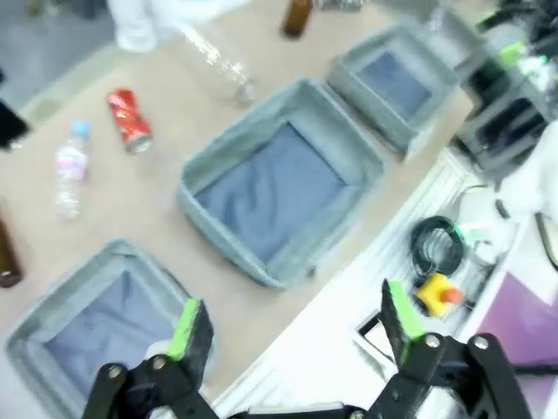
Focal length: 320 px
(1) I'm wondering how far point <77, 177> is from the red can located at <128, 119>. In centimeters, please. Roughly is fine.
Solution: It comes to 14 centimeters.
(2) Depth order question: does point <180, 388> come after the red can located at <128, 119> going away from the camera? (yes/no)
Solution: No
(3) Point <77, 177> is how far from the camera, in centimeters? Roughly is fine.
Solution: Estimated at 47 centimeters.
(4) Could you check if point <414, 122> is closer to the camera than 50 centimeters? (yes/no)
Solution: No
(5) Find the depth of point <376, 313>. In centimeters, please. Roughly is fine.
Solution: Close to 64 centimeters.
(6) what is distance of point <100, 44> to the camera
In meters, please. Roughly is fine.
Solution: Roughly 1.44 meters from the viewpoint.
